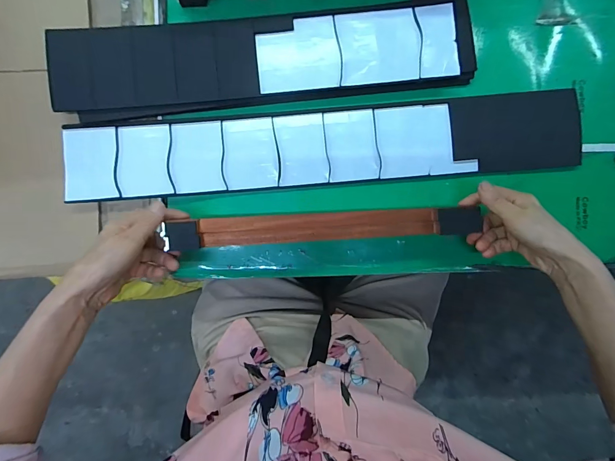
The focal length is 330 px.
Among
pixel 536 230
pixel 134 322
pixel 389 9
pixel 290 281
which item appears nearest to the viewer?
pixel 536 230

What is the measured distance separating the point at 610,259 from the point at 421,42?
0.379 meters

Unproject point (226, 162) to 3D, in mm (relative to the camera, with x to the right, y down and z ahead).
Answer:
(-102, -86, 424)

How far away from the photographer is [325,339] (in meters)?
0.467

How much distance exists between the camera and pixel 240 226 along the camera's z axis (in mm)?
367

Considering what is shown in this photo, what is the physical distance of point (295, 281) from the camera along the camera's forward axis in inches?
22.77

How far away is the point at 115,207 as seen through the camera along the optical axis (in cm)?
43.0

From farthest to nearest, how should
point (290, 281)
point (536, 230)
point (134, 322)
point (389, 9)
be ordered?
point (134, 322), point (290, 281), point (389, 9), point (536, 230)

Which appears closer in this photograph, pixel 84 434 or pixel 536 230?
pixel 536 230

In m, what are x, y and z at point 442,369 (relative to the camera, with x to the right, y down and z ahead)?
(0.456, 0.468, 1.129)

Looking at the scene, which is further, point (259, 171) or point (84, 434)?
point (84, 434)

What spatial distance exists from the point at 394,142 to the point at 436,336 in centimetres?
89.2

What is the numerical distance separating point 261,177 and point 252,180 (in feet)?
0.041

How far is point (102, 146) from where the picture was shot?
413 millimetres

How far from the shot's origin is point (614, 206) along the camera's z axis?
0.431m

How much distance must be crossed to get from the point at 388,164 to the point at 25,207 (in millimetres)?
463

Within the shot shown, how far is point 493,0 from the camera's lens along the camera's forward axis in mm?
429

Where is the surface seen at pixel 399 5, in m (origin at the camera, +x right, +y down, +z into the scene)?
(0.115, -0.280, 0.417)

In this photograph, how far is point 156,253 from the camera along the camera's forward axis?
382 mm

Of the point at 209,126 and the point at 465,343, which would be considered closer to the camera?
the point at 209,126

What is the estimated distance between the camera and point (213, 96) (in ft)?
1.337

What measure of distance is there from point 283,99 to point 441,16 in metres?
0.218

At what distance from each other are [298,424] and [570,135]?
47.2cm
